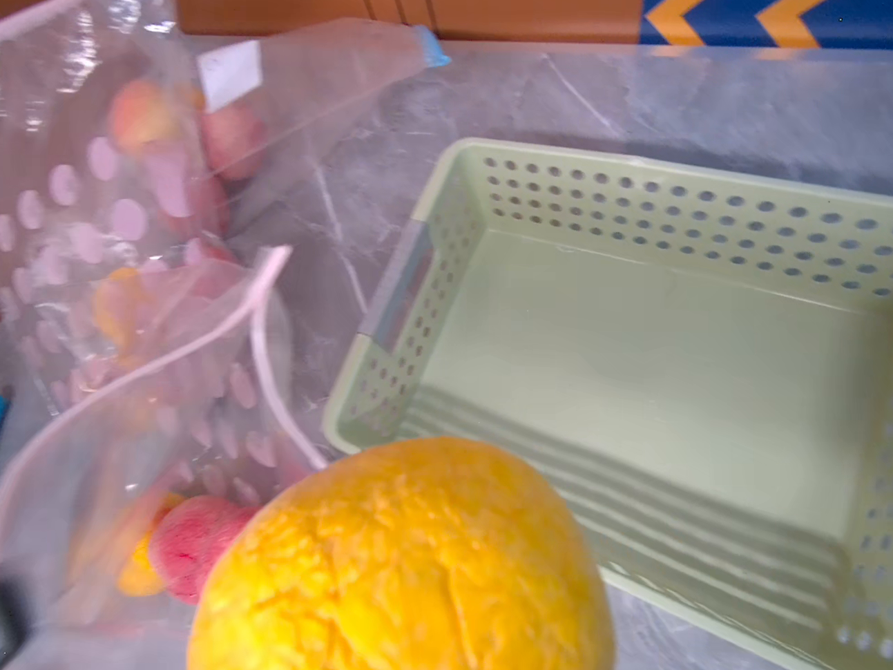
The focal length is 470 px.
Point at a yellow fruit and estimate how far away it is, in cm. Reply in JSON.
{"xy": [400, 649], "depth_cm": 5.4}
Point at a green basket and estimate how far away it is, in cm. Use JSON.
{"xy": [728, 347], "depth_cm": 29.9}
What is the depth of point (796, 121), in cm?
33.7
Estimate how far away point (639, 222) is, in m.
0.30
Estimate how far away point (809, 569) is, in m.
0.26
